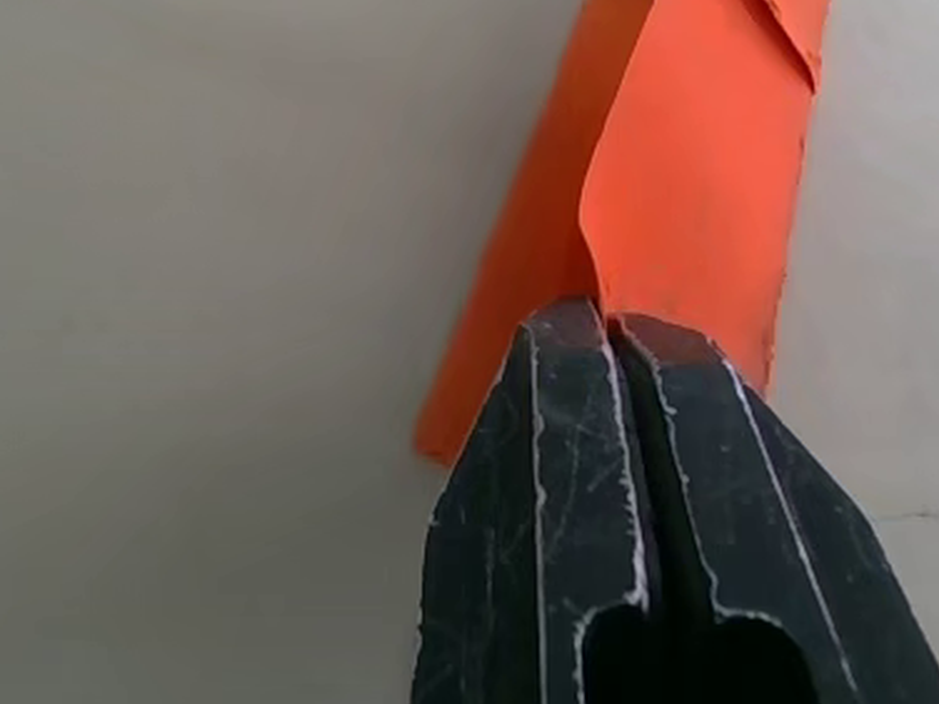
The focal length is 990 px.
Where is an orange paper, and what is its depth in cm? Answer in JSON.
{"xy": [650, 205], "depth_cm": 11.3}
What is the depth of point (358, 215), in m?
0.11
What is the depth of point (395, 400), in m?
0.10
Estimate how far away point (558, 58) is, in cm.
14.2
